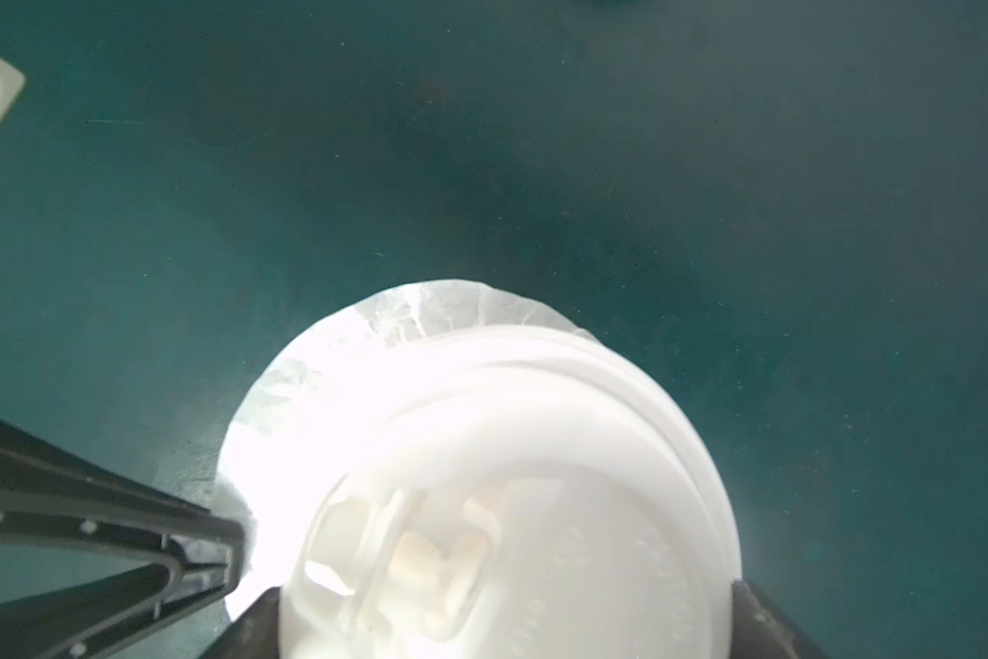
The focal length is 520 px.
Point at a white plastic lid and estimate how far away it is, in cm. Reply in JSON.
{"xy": [507, 598], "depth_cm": 9.0}
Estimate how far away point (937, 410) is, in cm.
32.7
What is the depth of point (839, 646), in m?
0.318
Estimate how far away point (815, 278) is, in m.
0.328
